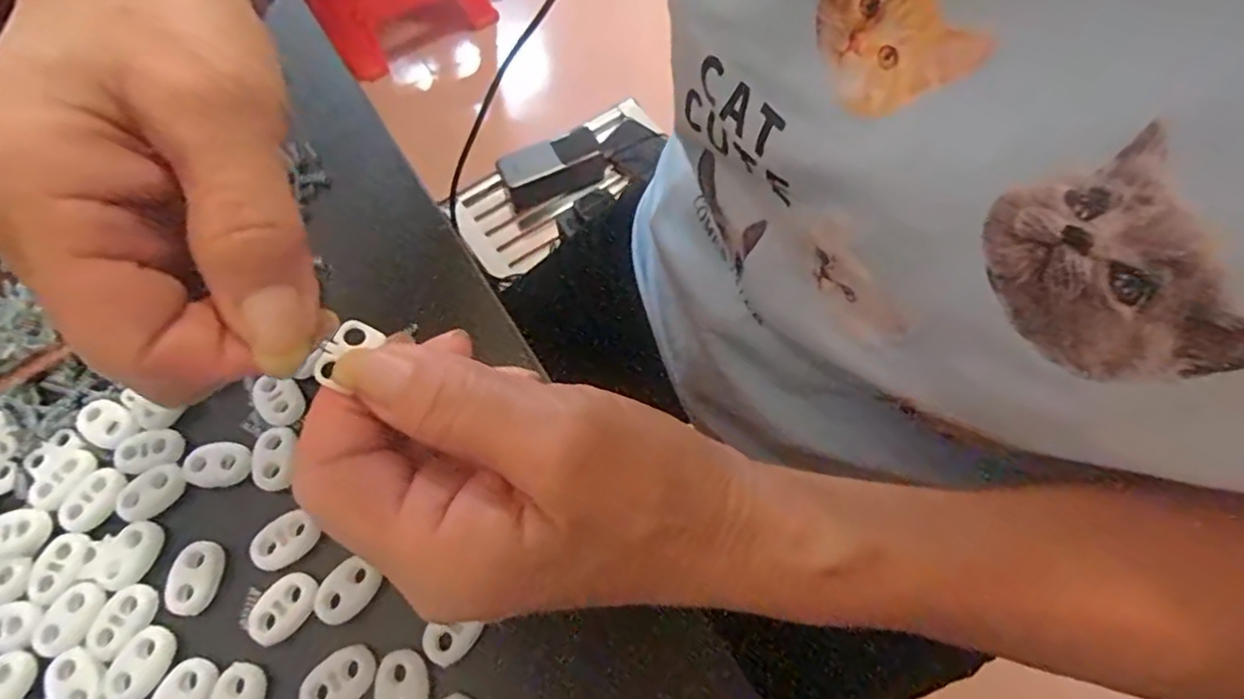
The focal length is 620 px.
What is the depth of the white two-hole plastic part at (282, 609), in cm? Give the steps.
Opposite edges: (311, 576), (254, 641)
True size ≈ 2.7 cm
Size in pixels = √((311 − 254)² + (641 − 576)²) = 86 px
Depth = focal length × true size ÷ size in pixels = 620 × 2.7 ÷ 86 = 19.5 cm
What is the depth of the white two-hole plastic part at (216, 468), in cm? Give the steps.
Opposite edges: (182, 467), (251, 463)
True size ≈ 2.5 cm
Size in pixels = √((251 − 182)² + (467 − 463)²) = 69 px
Depth = focal length × true size ÷ size in pixels = 620 × 2.5 ÷ 69 = 22.5 cm
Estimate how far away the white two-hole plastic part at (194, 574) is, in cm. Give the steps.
Opposite edges: (208, 541), (180, 616)
True size ≈ 2.6 cm
Size in pixels = √((208 − 180)² + (616 − 541)²) = 80 px
Depth = focal length × true size ÷ size in pixels = 620 × 2.6 ÷ 80 = 20.1 cm
